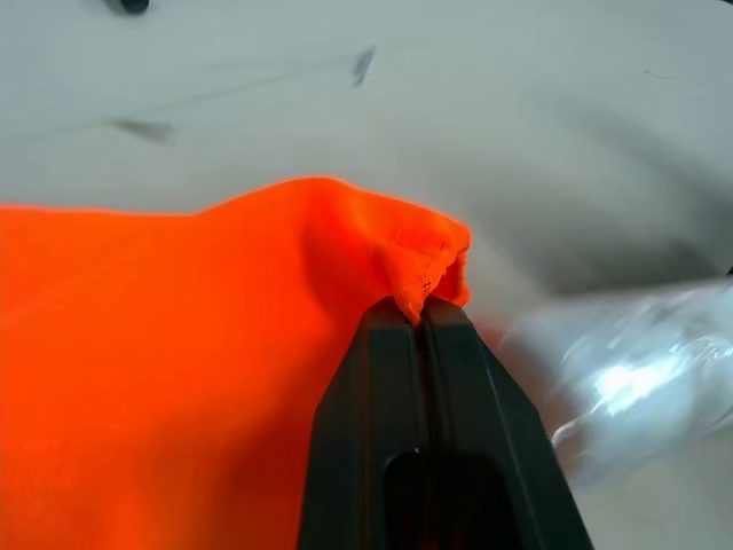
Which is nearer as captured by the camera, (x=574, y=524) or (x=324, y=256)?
(x=574, y=524)

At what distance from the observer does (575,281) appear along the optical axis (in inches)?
6.98

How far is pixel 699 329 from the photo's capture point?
110 mm

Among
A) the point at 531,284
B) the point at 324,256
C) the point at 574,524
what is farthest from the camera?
the point at 531,284

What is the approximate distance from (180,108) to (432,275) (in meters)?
0.184

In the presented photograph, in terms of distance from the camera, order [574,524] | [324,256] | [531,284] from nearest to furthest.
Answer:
[574,524] < [324,256] < [531,284]

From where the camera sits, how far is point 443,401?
0.202 ft

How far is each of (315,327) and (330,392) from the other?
4.3cm

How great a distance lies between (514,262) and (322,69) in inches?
6.59

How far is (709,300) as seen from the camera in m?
0.118

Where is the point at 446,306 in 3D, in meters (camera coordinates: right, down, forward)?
(0.014, 0.005, 0.082)

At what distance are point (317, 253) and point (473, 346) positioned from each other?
0.192 feet

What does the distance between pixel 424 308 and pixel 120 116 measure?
0.193m

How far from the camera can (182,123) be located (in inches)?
8.24

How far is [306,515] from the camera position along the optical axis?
0.052 m

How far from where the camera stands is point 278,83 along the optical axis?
0.246 m

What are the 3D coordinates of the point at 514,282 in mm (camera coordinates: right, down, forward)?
(55, 2, 169)

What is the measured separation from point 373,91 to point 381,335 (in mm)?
215

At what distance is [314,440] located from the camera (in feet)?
0.199

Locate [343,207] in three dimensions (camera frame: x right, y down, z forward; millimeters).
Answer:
(-6, -18, 118)

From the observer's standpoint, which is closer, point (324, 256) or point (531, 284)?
point (324, 256)

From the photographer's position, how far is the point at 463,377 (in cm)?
6.5
